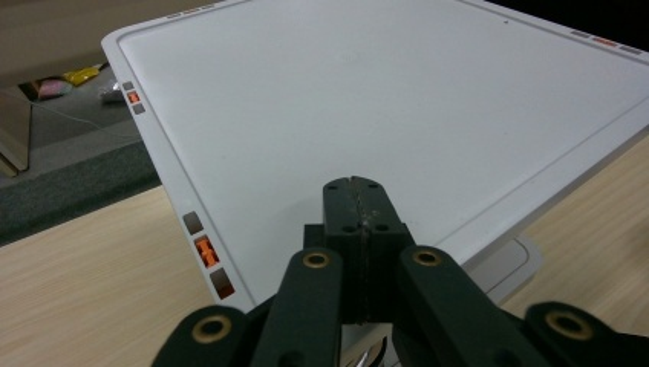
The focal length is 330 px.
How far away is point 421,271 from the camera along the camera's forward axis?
6.5 centimetres

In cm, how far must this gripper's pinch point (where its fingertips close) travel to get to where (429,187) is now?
2.6

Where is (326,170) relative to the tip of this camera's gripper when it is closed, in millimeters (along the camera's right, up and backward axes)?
(-9, 12, -4)

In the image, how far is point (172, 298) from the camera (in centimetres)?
27.5

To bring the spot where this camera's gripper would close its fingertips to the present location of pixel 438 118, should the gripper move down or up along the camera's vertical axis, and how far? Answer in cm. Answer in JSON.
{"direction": "up", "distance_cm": 3.5}

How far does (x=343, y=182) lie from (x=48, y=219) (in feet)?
4.74

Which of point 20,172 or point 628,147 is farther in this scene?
point 20,172

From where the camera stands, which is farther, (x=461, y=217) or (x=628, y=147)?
(x=628, y=147)

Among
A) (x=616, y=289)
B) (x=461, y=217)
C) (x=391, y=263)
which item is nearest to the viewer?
(x=391, y=263)

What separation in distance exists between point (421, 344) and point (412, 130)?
89 mm

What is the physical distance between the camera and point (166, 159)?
135mm

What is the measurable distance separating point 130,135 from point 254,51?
1.52 m

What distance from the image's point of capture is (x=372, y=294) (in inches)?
3.05

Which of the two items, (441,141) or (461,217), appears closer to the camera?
(461,217)

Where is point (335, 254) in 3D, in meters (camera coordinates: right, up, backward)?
(0.003, -0.015, -0.071)

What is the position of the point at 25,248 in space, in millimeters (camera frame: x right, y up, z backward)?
(-286, -62, -315)

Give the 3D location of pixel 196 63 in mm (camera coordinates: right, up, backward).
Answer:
(-75, 72, -196)

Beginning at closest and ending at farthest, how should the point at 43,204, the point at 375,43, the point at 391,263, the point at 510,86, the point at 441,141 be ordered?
the point at 391,263 < the point at 441,141 < the point at 510,86 < the point at 375,43 < the point at 43,204

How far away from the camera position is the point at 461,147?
12.0 cm

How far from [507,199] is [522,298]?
208 mm

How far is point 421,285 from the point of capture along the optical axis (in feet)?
0.20

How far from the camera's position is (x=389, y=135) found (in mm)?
133

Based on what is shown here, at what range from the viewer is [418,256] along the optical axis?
0.07 meters

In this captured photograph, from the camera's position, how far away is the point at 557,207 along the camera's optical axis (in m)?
0.32

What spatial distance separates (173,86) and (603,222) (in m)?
0.38

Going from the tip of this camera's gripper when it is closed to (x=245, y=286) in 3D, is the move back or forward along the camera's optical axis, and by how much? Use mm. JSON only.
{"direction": "back", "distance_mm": 28}

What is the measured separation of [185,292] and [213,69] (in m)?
0.19
